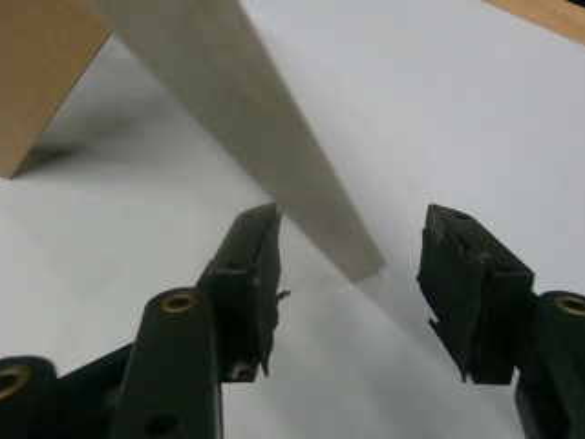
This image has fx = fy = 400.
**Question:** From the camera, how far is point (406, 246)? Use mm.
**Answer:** It's about 195 mm away.

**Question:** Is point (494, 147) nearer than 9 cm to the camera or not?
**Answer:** no

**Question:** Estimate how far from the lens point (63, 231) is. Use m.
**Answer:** Close to 0.208 m.

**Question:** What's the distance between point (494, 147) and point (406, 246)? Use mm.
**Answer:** Close to 92 mm.

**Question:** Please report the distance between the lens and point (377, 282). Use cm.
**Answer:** That's 18.5 cm.

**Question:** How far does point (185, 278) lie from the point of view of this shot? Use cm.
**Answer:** Maybe 18.9 cm.

